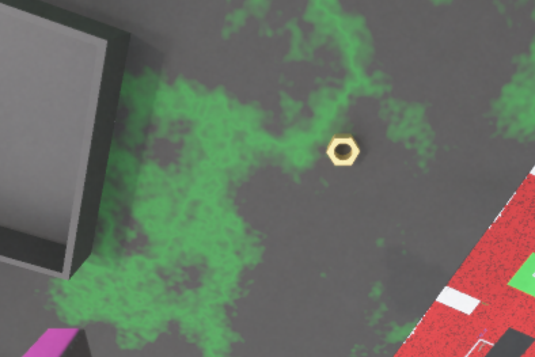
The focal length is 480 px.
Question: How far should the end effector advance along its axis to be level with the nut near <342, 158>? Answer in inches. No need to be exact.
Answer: About 5 inches.

